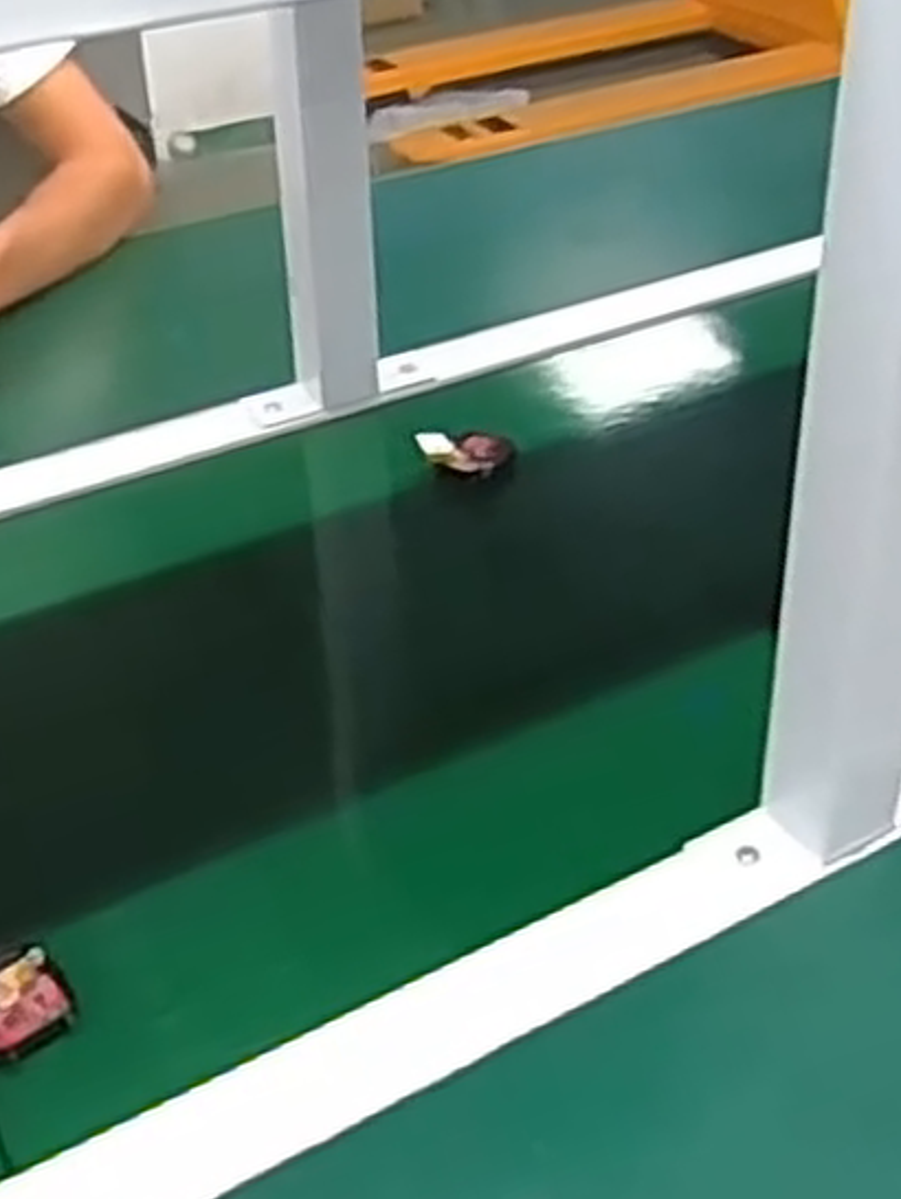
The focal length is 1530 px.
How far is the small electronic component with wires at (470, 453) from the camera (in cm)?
88.3
